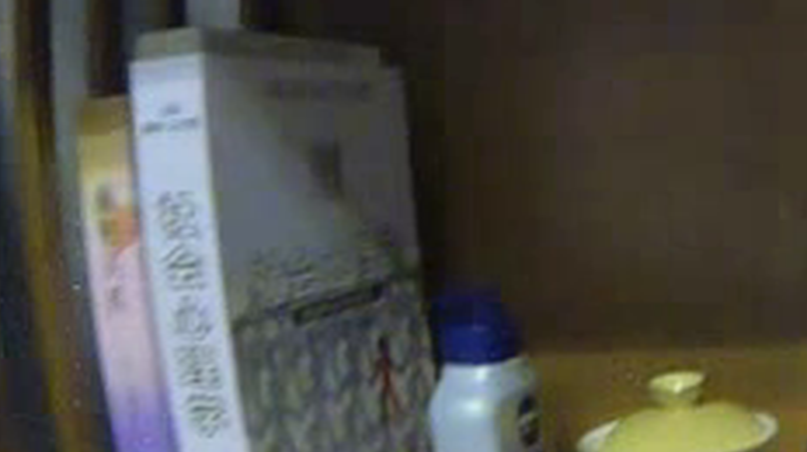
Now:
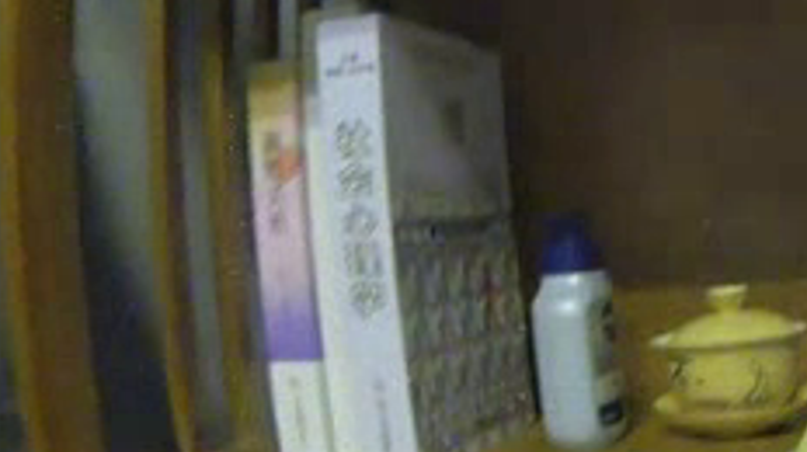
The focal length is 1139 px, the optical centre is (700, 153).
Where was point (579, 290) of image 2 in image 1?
[487, 385]
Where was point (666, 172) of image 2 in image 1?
[610, 210]
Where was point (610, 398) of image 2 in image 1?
out of view
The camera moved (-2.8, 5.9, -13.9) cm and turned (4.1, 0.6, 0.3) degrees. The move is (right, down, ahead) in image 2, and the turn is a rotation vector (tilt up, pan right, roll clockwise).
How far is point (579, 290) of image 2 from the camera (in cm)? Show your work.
Same point in image 1: (487, 385)
Lens distortion: too large to triangulate
Depth ≈ 56.0 cm
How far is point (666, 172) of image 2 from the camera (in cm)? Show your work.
Same point in image 1: (610, 210)
Lens distortion: too large to triangulate
Depth ≈ 68.8 cm
